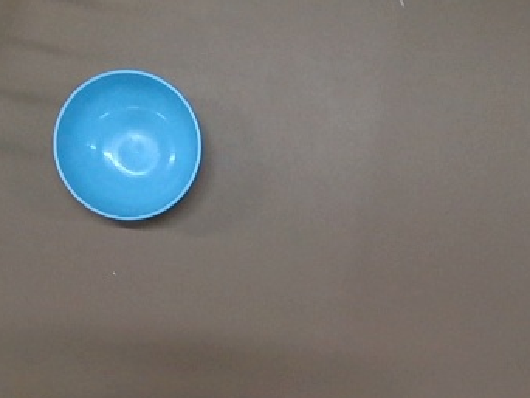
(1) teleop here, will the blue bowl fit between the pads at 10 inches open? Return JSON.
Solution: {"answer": true}
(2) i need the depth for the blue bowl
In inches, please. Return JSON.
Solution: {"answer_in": 22.8}
